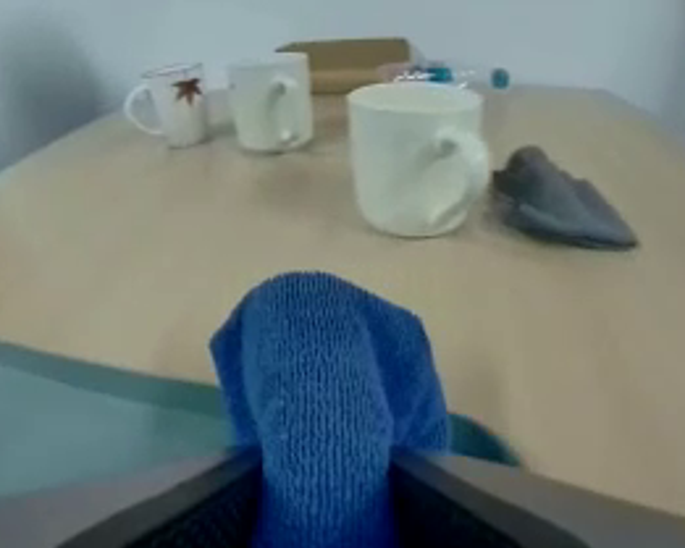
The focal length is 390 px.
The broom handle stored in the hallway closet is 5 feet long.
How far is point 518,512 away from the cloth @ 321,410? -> Approximately 51 mm
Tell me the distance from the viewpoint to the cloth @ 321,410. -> Approximately 97 mm
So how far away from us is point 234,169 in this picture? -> Approximately 380 mm
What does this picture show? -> It shows a gripper holding a piece of blue fabric near a table with white drinkware on it.
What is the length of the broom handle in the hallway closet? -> The broom handle is 5 feet long.
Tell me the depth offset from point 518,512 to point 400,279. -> Approximately 164 mm
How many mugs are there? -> There are three mugs.
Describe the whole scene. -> A gripper holds a blue cloth in front of a light wooden table. Three white mugs stand on the table, one of them with a leaf design, and a crumpled dark grey cloth lies to the right. A brown box and some clear and blue items sit near the back.
